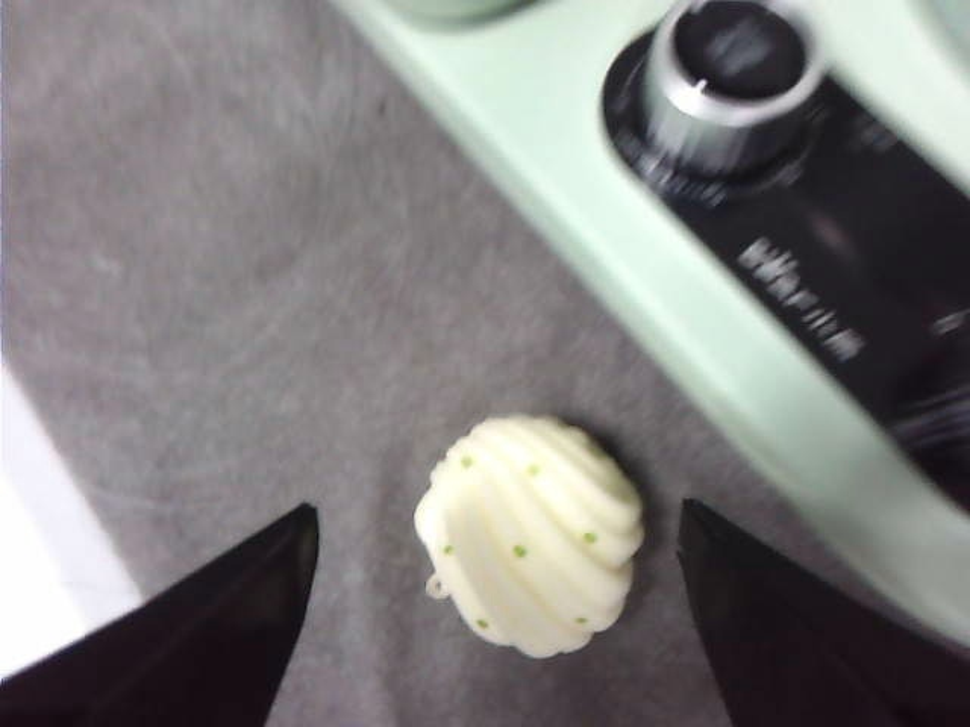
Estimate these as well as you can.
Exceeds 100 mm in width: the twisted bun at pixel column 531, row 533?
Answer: No
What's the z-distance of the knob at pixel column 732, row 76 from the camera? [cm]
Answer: Approximately 13.2 cm
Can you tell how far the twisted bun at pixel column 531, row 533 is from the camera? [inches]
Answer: Approximately 6.1 in
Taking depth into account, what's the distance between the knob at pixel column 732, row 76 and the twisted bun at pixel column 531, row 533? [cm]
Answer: Approximately 10.4 cm
